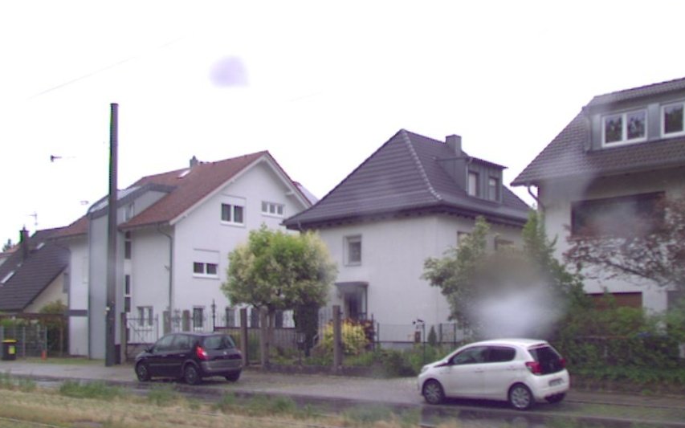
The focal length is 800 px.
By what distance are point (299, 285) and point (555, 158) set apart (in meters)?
10.8

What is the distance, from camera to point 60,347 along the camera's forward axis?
45.3m

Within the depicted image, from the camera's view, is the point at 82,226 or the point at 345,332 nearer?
the point at 345,332

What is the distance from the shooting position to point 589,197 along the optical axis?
25.9 m

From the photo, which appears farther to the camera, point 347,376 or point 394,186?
point 394,186

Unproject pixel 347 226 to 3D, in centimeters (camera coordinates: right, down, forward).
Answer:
(24, 61, 3717)

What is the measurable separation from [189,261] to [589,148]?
73.9 feet

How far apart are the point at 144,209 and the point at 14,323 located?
9.09 metres

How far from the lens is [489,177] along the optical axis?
3848 centimetres

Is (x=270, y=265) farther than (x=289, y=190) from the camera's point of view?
No

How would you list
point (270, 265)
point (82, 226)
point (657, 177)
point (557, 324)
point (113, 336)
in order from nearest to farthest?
1. point (557, 324)
2. point (657, 177)
3. point (270, 265)
4. point (113, 336)
5. point (82, 226)

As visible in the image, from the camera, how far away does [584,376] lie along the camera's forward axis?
1984 cm

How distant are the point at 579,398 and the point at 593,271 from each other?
6502 mm

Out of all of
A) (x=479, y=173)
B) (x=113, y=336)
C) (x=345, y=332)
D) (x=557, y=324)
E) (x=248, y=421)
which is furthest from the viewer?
(x=479, y=173)

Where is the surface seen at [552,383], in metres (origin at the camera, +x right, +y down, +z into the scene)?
(4.52, 3.52, 16.76)

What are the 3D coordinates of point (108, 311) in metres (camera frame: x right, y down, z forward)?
(-12.41, 5.09, 42.68)

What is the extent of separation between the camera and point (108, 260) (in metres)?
43.1

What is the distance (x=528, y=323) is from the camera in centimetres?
2098

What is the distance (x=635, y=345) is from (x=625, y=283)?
591 centimetres

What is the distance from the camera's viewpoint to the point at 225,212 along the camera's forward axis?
4448cm

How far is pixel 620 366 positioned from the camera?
19.5 meters

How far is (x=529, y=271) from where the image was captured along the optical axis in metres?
21.8

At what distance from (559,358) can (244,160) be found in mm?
30848
